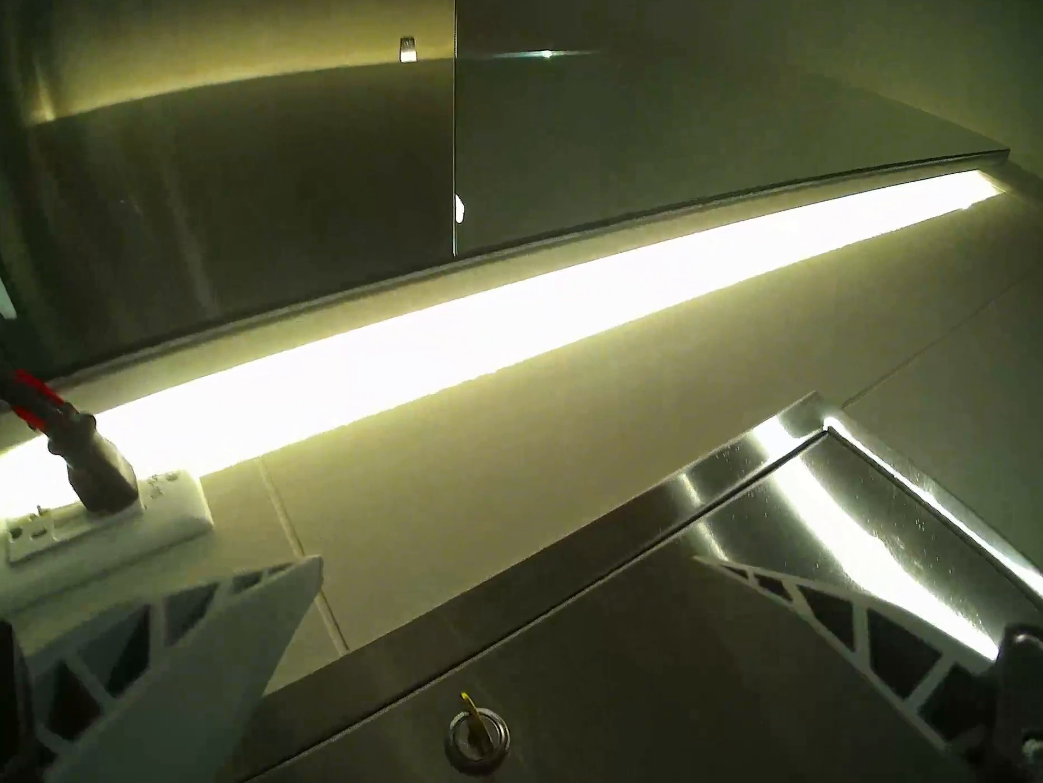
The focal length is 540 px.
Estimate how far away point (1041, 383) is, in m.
0.36
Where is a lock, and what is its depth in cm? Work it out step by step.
Location: (476, 741)
Opposite edges: (464, 773), (490, 709)
Size in the image = √((490 - 464)² + (773 - 709)²) = 69 px
Real size ≈ 2.2 cm
Distance from the camera = focal length × real size / size in the image = 540 × 2.2 / 69 = 17.2 cm
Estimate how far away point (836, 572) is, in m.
0.24
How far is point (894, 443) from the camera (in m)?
0.30
